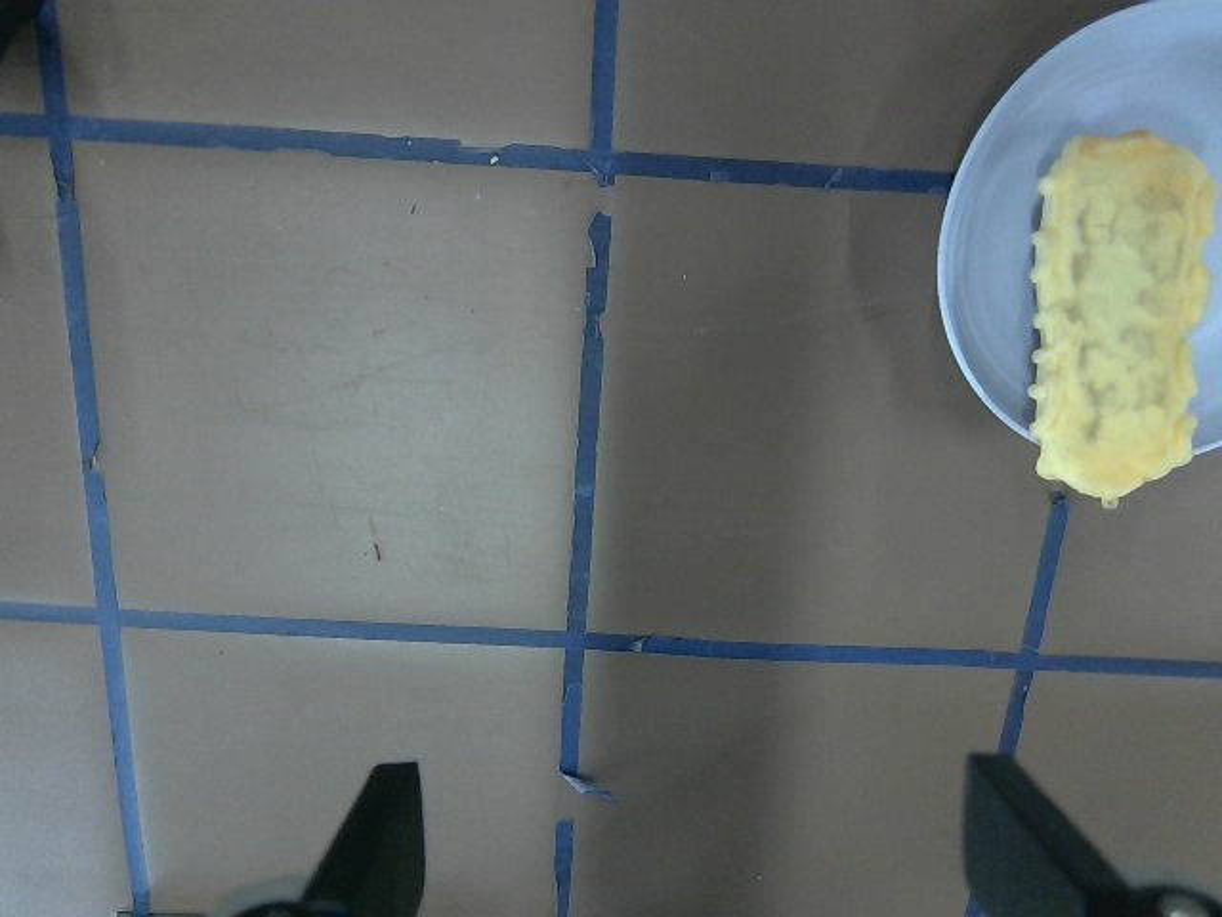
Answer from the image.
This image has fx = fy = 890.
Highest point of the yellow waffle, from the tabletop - 4.2 centimetres.
